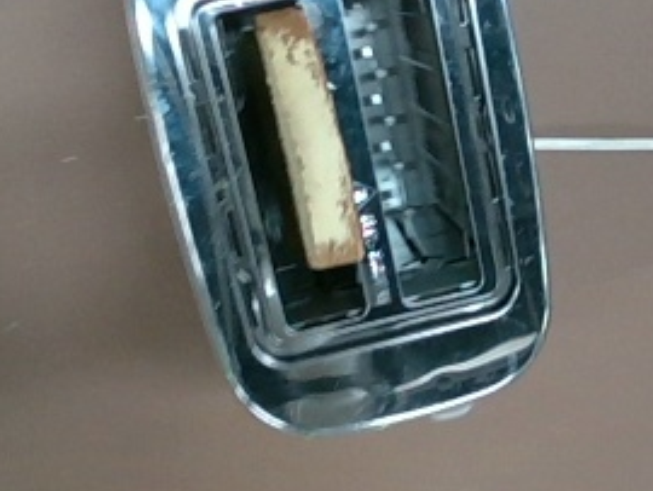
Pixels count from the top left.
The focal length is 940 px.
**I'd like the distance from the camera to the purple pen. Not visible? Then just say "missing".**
missing

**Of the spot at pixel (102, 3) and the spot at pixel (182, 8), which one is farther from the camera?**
the spot at pixel (102, 3)

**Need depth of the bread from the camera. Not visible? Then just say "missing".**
37.9 centimeters

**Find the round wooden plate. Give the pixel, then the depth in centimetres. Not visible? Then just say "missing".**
missing

